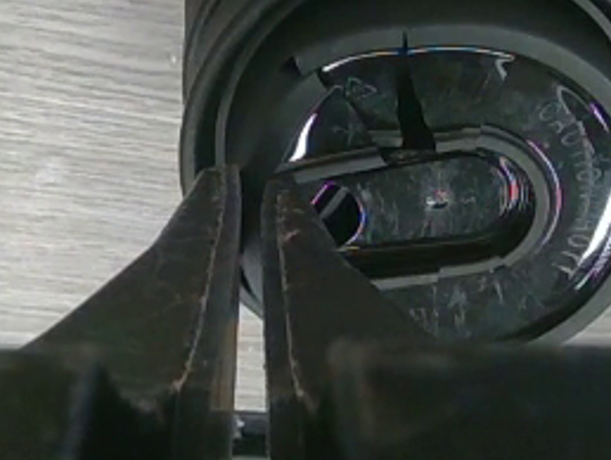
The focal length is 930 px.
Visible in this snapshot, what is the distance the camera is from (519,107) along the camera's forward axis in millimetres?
147

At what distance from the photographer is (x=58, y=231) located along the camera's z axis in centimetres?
25.8

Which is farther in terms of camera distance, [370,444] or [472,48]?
[472,48]

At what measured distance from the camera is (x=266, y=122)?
14.7cm

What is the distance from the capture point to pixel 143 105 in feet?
0.764

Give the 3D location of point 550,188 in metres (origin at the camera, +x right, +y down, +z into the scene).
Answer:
(0.040, -0.007, 0.155)

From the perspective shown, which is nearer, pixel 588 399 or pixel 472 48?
pixel 588 399

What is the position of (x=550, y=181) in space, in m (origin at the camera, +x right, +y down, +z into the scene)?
(0.040, -0.008, 0.154)

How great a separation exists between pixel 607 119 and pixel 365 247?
4.4cm

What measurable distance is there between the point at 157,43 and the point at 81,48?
0.060 ft

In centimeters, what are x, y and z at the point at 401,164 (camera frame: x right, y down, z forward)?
(1.5, -1.1, 15.0)

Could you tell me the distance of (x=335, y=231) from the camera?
158 mm

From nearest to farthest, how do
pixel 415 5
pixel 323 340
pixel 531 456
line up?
pixel 531 456, pixel 323 340, pixel 415 5

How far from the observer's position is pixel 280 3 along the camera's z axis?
146 millimetres

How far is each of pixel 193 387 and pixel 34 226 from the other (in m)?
0.184

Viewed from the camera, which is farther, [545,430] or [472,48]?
[472,48]

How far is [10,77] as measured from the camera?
222 mm

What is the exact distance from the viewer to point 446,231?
16.0cm

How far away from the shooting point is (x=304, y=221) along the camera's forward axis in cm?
12.1

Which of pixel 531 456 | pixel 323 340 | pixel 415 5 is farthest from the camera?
pixel 415 5

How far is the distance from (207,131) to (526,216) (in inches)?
2.19
